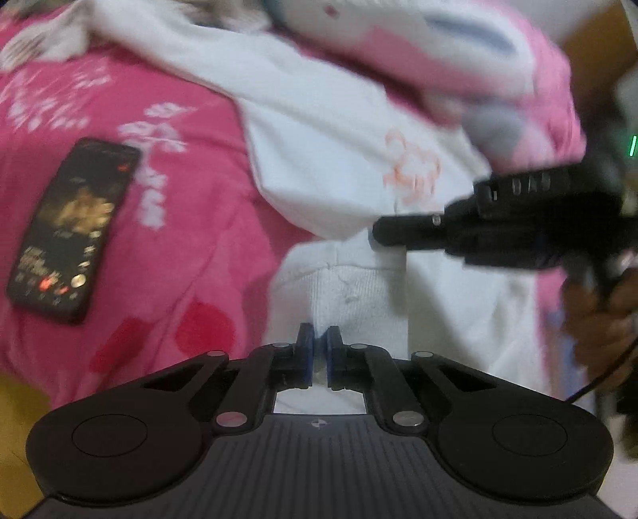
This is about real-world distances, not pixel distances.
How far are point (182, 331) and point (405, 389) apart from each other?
14.4 centimetres

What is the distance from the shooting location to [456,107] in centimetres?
47.4

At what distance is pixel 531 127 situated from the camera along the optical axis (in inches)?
16.63

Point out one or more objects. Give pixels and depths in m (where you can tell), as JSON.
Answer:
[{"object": "white sweatshirt", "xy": [331, 167]}, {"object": "black phone", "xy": [71, 231], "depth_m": 0.146}, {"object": "pink flowered bedspread", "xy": [191, 224], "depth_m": 0.191}]

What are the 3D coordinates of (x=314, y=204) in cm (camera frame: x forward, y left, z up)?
(22.6, 0.4, 4.8)

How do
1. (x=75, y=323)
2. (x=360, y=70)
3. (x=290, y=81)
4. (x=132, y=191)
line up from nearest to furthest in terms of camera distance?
(x=75, y=323) < (x=132, y=191) < (x=290, y=81) < (x=360, y=70)

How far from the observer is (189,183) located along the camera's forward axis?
0.200m

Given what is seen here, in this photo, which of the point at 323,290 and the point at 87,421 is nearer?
the point at 87,421

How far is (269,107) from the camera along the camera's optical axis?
27.1 centimetres

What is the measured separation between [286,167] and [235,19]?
1.117 ft

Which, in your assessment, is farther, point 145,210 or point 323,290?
point 145,210

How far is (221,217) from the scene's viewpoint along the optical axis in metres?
0.203

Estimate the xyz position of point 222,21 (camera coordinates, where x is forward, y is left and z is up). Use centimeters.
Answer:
(32.4, 15.1, 37.9)

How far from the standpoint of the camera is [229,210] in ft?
0.684

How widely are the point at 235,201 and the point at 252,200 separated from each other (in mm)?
14

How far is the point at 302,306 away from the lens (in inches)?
5.79

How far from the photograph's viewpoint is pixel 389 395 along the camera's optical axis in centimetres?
7.0

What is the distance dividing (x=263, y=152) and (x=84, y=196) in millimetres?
151
